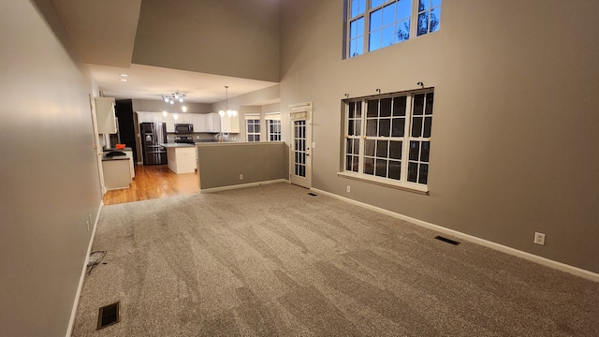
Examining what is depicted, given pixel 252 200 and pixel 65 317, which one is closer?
pixel 65 317

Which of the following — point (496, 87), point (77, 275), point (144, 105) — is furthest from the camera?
point (144, 105)

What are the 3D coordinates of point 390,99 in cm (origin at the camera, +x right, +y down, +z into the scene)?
(151, -114, 417)

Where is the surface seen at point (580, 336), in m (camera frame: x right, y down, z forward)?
(1.99, 1.19, 1.79)

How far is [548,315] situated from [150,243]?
4.04 metres

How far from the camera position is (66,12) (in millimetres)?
2529

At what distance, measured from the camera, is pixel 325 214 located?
14.0 feet

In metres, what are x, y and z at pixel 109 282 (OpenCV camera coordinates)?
(-1.82, 1.09, 2.41)

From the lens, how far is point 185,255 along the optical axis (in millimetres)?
2916

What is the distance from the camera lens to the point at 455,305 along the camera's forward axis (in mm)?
2096

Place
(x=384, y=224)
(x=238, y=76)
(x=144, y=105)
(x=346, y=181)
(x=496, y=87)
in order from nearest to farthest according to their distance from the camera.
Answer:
(x=496, y=87) < (x=384, y=224) < (x=346, y=181) < (x=238, y=76) < (x=144, y=105)

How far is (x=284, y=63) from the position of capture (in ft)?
20.5

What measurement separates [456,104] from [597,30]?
1.26 metres

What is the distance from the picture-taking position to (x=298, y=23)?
5676 millimetres

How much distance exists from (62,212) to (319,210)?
340cm

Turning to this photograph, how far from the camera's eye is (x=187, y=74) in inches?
217

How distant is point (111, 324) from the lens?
6.21 feet

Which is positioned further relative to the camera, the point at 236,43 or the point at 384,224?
the point at 236,43

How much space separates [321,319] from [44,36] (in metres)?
3.04

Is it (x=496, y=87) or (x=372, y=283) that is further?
(x=496, y=87)

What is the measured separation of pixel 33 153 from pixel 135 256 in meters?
1.83

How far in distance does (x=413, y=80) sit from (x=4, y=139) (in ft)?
13.4

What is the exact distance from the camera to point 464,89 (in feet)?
10.4
